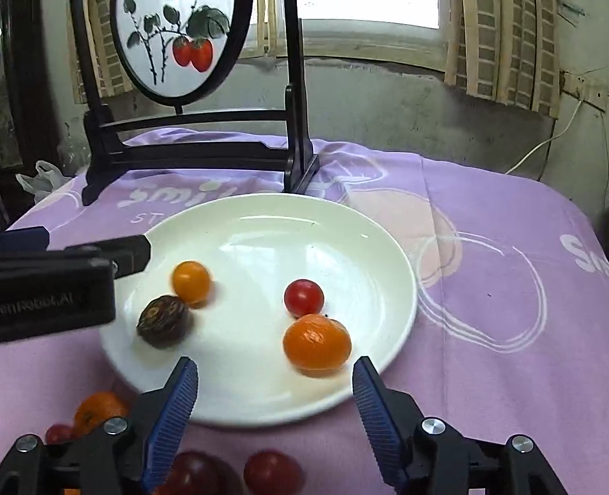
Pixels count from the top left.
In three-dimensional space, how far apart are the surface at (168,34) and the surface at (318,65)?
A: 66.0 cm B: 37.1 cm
A

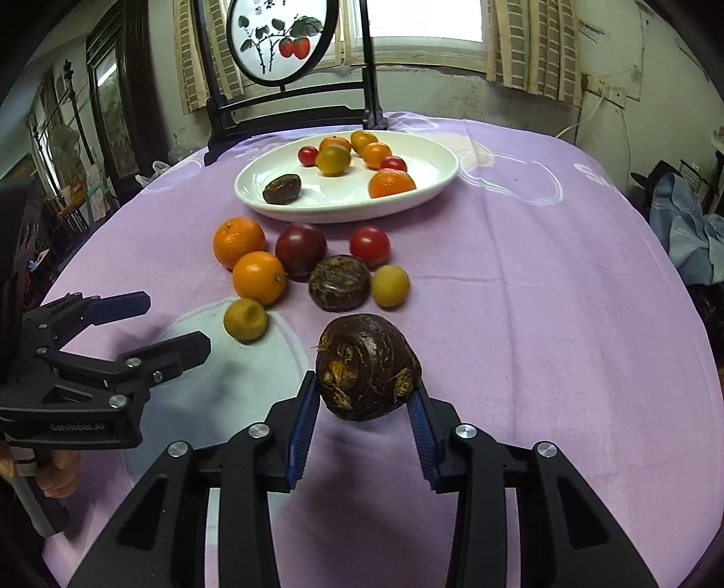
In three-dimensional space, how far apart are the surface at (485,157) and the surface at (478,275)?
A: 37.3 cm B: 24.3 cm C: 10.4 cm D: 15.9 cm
B

